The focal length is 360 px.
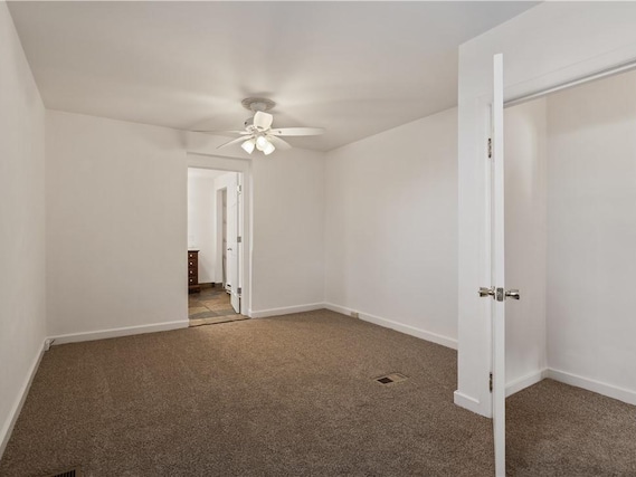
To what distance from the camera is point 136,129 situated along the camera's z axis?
165 inches

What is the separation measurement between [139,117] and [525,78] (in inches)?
148

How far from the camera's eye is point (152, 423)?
2.24 metres

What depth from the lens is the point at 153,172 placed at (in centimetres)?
432

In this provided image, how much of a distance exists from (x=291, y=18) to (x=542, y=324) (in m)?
3.06

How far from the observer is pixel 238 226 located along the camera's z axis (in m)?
5.22

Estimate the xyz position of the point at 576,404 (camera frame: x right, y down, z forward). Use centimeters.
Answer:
(181, 117, 260)

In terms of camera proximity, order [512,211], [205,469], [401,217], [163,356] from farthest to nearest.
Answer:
1. [401,217]
2. [163,356]
3. [512,211]
4. [205,469]

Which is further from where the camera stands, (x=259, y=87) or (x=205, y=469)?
(x=259, y=87)

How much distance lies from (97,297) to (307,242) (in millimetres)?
2896

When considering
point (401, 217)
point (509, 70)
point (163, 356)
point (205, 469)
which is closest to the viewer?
point (205, 469)

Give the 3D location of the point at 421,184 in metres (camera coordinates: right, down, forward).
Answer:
(1.18, -0.61, 4.18)

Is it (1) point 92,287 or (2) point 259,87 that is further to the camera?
(1) point 92,287

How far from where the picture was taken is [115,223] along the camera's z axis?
13.5 ft

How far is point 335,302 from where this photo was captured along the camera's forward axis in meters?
5.52

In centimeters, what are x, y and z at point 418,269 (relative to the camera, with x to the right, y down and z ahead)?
(116, 36, 422)

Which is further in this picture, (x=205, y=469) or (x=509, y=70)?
(x=509, y=70)

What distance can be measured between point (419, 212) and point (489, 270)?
189cm

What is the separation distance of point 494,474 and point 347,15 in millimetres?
2646

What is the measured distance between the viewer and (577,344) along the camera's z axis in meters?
2.96

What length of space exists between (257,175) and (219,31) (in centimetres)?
281

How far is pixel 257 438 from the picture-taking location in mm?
2098

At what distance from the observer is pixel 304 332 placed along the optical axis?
4.34m
